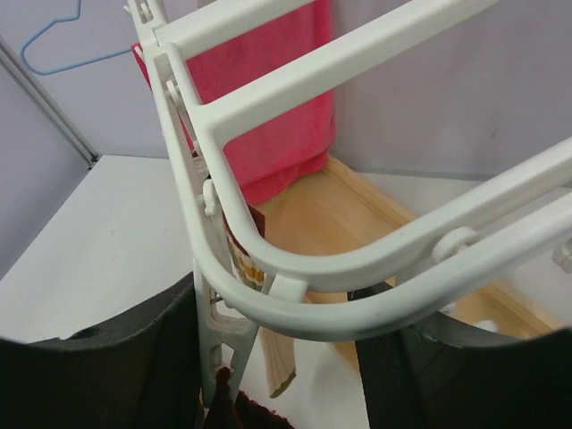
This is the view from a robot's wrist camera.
* **camera range to point column 242, row 349:** 107 millimeters
* **point column 489, row 293 to point column 210, row 261 dist:** 513 millimeters
* **point column 103, row 299 depth estimate:** 650 millimeters
* **closer one (point column 120, row 158, point column 489, row 293):** point column 489, row 293
* **viewer distance to point column 483, row 60:** 504 millimeters
